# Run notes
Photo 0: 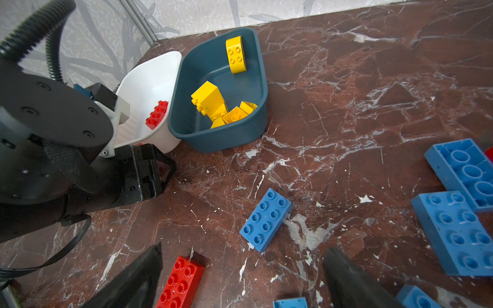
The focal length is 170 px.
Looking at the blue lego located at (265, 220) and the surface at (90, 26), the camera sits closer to the blue lego located at (265, 220).
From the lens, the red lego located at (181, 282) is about 199 mm away.
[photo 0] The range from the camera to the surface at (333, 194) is 213 mm.
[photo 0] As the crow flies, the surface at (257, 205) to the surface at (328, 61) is 282 mm.
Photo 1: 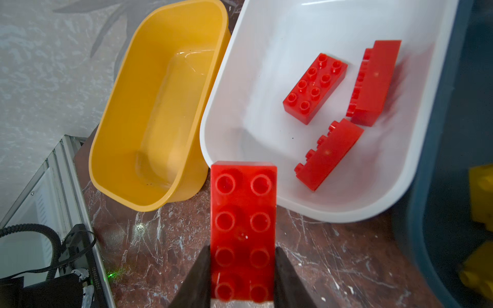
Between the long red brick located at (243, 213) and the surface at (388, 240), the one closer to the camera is the long red brick located at (243, 213).
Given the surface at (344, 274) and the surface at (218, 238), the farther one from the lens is the surface at (344, 274).
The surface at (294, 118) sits 200 mm from the camera.
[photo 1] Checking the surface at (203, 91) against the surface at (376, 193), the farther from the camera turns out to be the surface at (203, 91).
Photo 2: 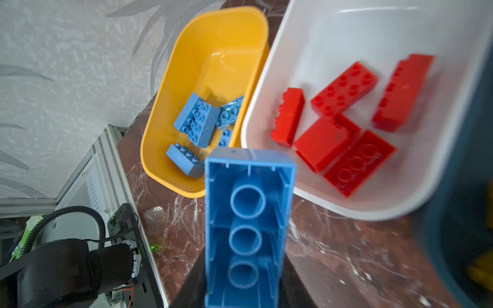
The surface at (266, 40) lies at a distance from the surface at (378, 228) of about 230 mm.
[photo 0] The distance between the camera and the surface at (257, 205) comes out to 236 mm.
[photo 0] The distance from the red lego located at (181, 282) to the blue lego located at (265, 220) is 117 mm.
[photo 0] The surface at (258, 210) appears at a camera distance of 213 mm.
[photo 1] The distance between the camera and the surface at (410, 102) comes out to 119 mm.
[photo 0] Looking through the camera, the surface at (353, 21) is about 354 mm away.
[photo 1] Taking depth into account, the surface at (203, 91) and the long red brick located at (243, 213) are 134 mm apart.
